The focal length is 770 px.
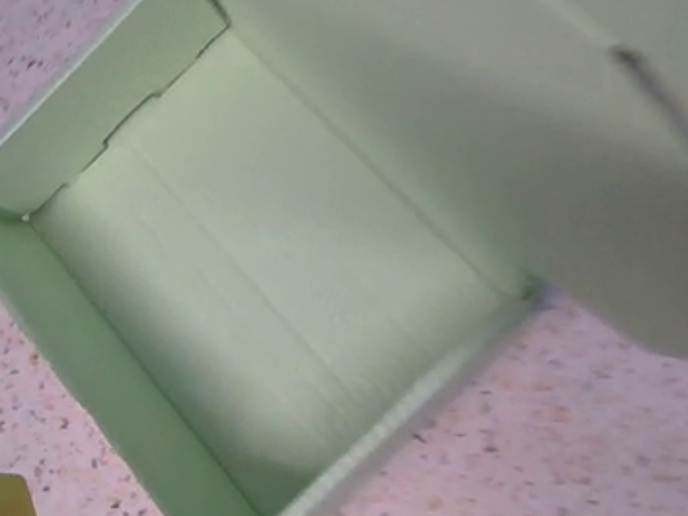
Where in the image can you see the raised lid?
(540, 6)

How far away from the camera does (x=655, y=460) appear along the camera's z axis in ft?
0.685

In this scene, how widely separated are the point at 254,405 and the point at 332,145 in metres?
0.087

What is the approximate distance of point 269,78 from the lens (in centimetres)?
26.0

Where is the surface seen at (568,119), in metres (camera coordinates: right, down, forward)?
(0.034, -0.021, 0.114)

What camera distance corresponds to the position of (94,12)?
0.284 meters

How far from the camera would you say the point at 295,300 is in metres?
0.245

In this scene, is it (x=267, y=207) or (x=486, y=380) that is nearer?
(x=486, y=380)

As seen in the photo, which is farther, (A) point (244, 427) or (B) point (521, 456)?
(A) point (244, 427)

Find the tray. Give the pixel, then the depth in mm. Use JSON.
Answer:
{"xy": [248, 318], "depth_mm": 248}

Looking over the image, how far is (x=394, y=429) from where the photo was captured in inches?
7.55

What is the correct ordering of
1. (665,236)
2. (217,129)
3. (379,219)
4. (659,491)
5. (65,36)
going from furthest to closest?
1. (65,36)
2. (217,129)
3. (379,219)
4. (659,491)
5. (665,236)

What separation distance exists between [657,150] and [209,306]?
0.581ft

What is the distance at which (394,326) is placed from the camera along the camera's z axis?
0.770ft

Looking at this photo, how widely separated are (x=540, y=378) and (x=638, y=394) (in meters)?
0.027

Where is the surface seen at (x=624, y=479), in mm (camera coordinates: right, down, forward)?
(78, 62, 210)

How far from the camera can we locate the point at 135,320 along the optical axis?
25.8 cm

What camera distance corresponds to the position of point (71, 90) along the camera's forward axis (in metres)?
0.240

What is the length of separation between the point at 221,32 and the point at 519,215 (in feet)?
0.479
